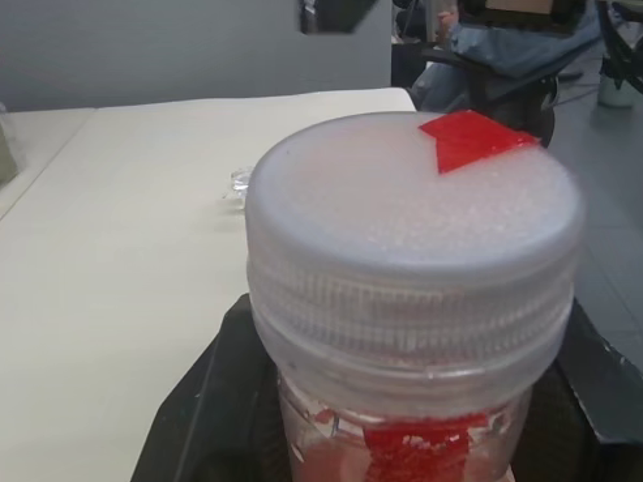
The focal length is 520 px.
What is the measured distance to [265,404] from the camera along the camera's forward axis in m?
0.061

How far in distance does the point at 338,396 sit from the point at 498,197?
2.8 centimetres

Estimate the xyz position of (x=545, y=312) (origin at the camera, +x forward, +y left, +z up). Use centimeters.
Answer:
(5.5, -2.4, -0.8)

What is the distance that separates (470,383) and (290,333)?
0.065ft

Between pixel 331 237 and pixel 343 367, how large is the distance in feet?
0.045

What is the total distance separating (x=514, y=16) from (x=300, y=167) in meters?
0.117

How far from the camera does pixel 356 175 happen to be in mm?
61

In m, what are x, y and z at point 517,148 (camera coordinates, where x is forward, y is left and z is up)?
(0.063, -0.024, 0.011)

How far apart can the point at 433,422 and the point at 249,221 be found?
0.030m

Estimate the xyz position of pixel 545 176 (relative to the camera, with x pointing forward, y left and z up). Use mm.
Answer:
(59, -26, 7)

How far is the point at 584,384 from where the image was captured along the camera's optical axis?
57 millimetres

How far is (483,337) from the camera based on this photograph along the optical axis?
0.052m

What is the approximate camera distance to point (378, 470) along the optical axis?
0.060 m

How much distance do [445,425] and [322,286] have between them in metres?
0.021

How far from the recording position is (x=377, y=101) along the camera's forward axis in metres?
0.624

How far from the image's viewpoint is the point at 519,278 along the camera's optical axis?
5.1 cm

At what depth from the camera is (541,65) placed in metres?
1.073

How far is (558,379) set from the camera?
59 millimetres
